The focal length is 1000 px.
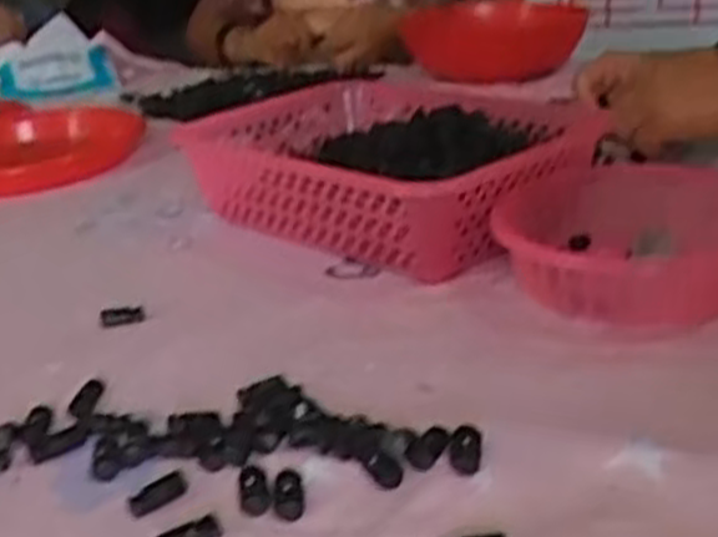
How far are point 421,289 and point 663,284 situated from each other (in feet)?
0.484

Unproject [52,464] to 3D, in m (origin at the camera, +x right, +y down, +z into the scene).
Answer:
(-0.146, 0.093, 0.476)

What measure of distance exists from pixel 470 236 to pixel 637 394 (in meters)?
0.165

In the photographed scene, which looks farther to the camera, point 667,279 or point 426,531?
point 667,279

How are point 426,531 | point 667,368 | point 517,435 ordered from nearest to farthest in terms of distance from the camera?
point 426,531 < point 517,435 < point 667,368

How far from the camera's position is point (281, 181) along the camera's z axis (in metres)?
0.683

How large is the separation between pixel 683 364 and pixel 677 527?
0.152 metres

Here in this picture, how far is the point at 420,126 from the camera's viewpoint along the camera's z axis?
71.8cm

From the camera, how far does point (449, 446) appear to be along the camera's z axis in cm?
44.4

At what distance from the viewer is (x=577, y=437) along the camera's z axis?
1.488ft

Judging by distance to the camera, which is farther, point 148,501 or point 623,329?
point 623,329

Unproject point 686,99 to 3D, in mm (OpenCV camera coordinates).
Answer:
(244, -126, 743)

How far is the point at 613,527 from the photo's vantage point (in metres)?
0.394

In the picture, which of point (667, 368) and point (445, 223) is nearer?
point (667, 368)

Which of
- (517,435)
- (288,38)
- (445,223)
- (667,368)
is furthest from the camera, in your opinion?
(288,38)

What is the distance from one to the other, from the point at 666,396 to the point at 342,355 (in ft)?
0.566

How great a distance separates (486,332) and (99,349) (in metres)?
0.227

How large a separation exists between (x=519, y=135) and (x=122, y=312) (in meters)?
0.325

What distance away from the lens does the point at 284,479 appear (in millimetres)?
437

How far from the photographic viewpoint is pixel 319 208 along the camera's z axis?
664 millimetres

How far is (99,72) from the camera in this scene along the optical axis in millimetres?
1243

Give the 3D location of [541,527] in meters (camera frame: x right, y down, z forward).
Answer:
(0.074, 0.104, 0.395)

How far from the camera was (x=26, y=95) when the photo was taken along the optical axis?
1.206 meters
